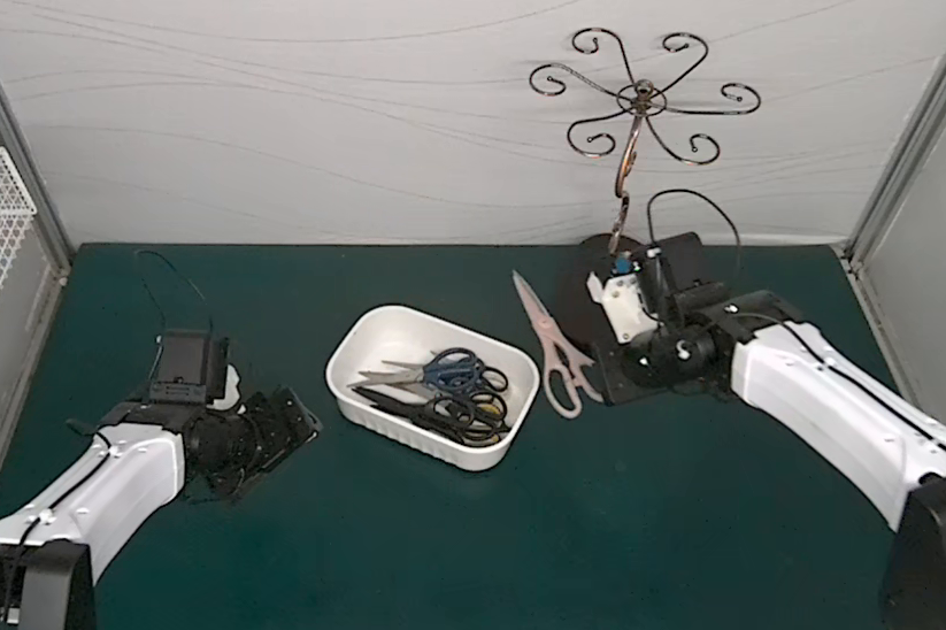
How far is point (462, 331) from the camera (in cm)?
107.4
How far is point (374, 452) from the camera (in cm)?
101.3
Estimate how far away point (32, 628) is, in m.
0.457
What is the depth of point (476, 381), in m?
1.053
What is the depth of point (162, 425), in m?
0.653
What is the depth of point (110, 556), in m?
0.561
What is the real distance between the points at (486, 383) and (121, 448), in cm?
54.0
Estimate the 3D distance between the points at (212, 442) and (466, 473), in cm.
37.5
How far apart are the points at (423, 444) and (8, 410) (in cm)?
57.4
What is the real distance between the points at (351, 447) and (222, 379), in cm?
28.2
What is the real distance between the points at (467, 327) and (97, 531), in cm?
62.0
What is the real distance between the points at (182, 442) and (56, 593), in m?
0.205
